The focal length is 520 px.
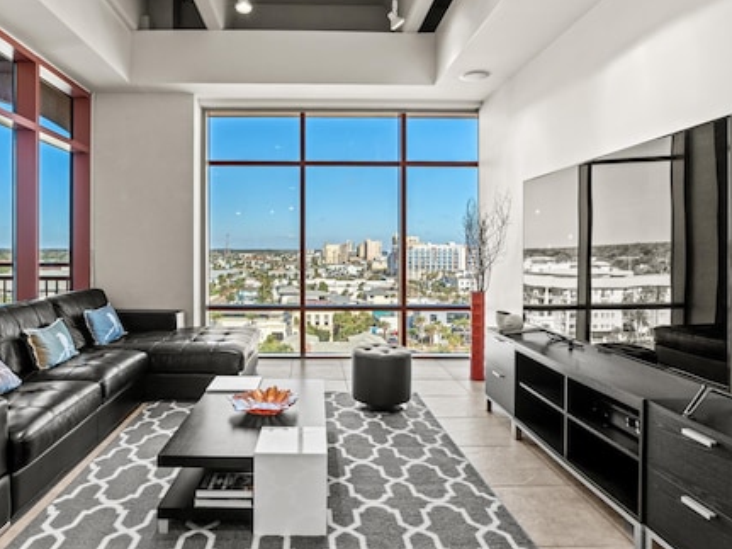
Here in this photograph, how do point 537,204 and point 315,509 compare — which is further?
point 537,204

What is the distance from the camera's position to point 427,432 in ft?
12.2

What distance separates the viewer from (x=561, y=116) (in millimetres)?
4018

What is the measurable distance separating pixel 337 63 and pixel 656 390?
3.94m

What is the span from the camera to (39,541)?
2194mm

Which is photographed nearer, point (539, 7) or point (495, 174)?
point (539, 7)

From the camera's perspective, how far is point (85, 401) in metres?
2.98

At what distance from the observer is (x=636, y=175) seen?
2.63 meters

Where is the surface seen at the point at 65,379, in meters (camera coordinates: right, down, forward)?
(-1.97, 0.69, 3.23)

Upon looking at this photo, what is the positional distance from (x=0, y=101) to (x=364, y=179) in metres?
3.64

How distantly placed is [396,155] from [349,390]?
9.13ft

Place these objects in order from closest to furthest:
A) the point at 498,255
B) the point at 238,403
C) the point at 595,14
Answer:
the point at 238,403, the point at 595,14, the point at 498,255

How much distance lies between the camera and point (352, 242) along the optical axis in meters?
6.03

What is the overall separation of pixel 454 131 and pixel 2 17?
4531mm

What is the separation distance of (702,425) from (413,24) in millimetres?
4085

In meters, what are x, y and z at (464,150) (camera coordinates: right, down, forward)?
(1.13, -1.46, 6.11)

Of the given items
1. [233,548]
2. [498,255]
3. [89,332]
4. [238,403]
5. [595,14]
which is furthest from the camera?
[498,255]

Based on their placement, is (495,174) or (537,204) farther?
(495,174)

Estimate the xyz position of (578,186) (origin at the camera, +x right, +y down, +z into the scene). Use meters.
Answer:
(1.23, -0.53, 3.15)

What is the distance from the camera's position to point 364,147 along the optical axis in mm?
5954

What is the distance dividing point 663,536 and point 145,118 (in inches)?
210

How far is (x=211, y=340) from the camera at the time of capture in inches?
177

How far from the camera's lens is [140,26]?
4904 mm
